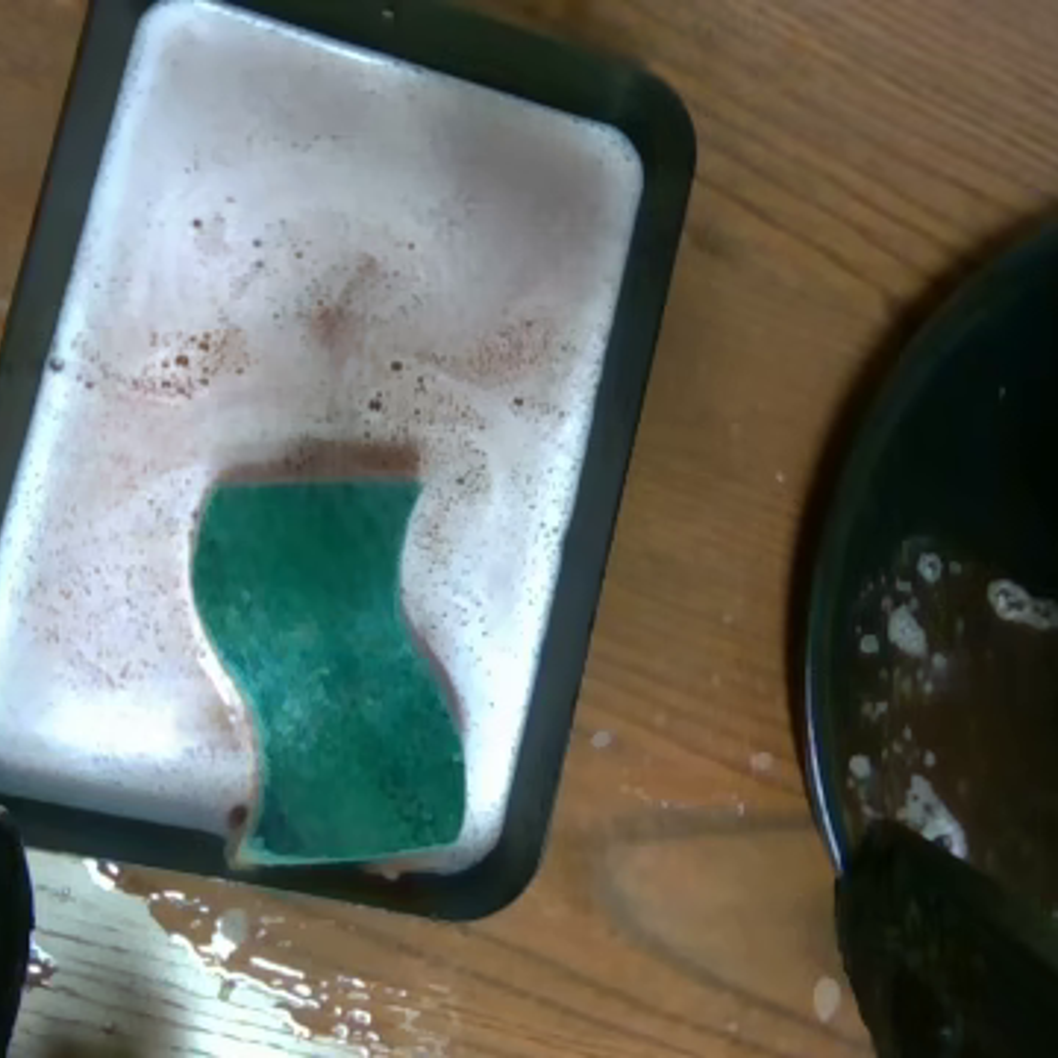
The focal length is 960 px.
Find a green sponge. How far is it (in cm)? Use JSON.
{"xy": [301, 539], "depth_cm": 29.1}
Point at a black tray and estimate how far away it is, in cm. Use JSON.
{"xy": [974, 486], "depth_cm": 35.2}
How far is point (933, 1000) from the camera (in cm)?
8.0
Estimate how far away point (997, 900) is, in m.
0.074
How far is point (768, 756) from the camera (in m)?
0.342
